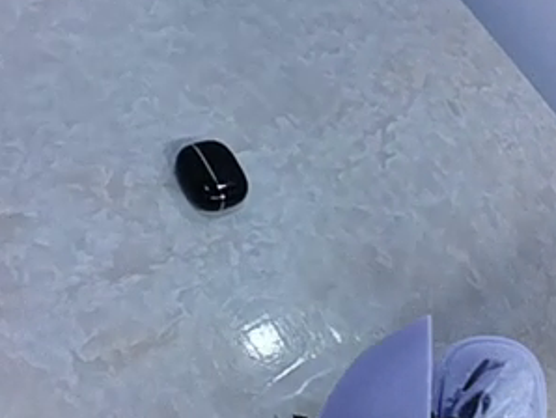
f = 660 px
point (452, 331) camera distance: 506mm
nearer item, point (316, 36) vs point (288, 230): Point (288, 230)
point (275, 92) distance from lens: 569mm
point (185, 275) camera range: 437mm
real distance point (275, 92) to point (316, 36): 107mm
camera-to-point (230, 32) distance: 588mm
